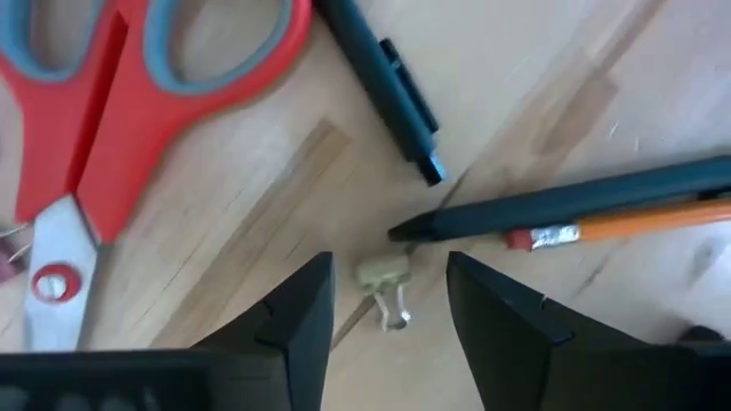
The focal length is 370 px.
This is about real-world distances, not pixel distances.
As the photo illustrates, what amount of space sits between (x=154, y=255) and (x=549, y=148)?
0.121 meters

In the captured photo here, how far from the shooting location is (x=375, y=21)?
10.6 centimetres

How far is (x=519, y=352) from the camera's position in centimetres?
7.0

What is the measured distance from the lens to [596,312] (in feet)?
0.399

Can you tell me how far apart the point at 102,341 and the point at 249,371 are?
0.094 metres

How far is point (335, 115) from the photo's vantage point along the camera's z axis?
10.7cm

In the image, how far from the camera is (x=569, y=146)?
115 mm

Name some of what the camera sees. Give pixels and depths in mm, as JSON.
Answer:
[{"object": "small pale binder clip", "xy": [385, 281], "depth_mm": 114}, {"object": "black pen", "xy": [571, 203], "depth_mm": 110}, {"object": "orange pencil", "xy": [640, 224], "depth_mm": 113}, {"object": "red-handled scissors", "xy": [127, 127], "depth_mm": 94}]

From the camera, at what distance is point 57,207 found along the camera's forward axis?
96 mm

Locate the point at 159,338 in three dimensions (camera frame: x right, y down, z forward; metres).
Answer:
(-0.060, 0.039, 0.110)

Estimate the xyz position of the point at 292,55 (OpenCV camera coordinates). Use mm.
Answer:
(-19, -39, 97)

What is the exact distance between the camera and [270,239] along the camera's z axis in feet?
0.359

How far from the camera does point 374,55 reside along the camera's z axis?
0.099 m

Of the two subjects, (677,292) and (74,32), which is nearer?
(74,32)

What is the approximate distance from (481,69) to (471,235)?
0.161 ft

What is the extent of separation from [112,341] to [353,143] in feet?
0.299

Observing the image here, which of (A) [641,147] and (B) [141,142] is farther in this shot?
(A) [641,147]
